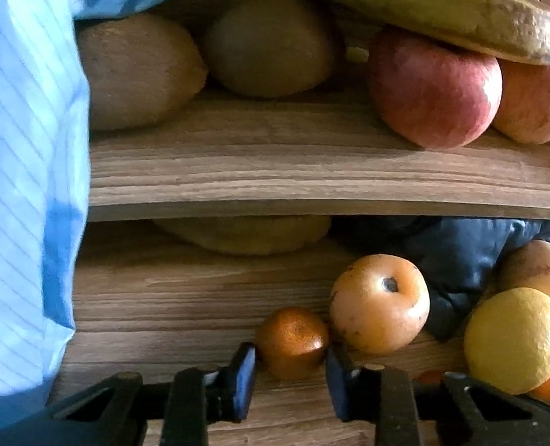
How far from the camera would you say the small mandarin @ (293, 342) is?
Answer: About 0.143 m
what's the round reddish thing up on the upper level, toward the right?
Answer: looks like an apple or pomegranate
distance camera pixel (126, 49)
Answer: About 0.124 m
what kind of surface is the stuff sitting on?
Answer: wooden shelves or boards
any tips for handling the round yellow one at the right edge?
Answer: Grip it gently around its sides and lift slowly so you don't bruise it or knock the items next to it.
